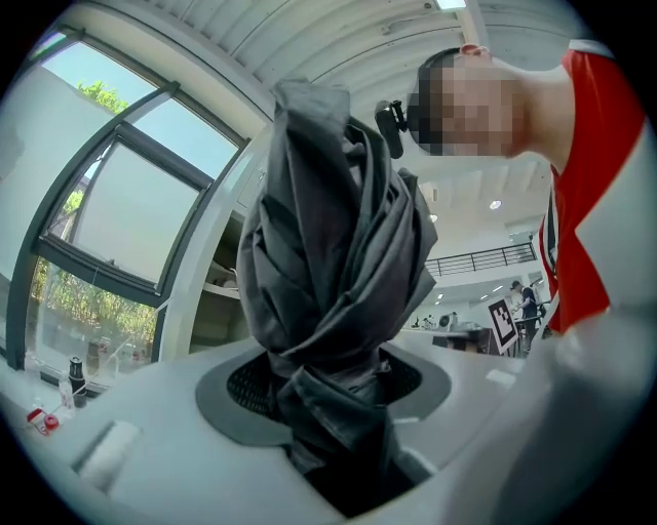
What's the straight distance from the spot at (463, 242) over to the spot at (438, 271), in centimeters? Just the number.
162.8

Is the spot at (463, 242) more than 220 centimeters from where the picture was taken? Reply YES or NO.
YES.

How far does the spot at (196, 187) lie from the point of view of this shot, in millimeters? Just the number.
842

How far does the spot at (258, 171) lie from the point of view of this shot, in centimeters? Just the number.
47.0

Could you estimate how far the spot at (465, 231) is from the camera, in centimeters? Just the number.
470.6

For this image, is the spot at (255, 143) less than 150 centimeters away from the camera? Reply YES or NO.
YES.

